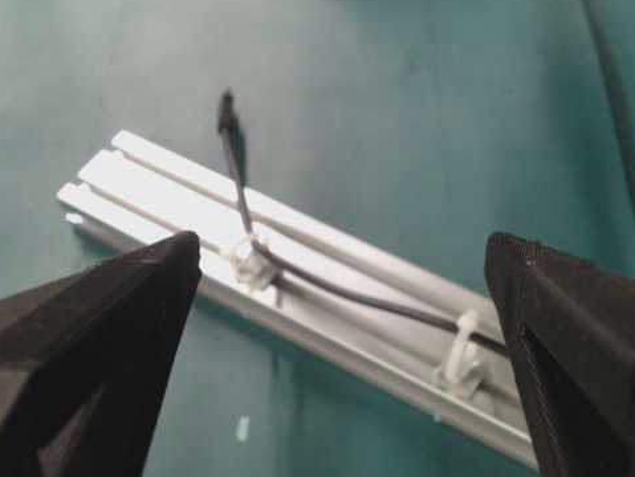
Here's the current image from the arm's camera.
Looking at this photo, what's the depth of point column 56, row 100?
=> about 23.0 in
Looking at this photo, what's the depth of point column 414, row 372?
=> about 17.1 in
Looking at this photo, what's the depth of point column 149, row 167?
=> about 21.0 in
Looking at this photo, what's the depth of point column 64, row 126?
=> about 22.4 in
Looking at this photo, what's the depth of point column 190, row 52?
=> about 23.6 in
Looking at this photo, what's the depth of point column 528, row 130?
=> about 20.9 in
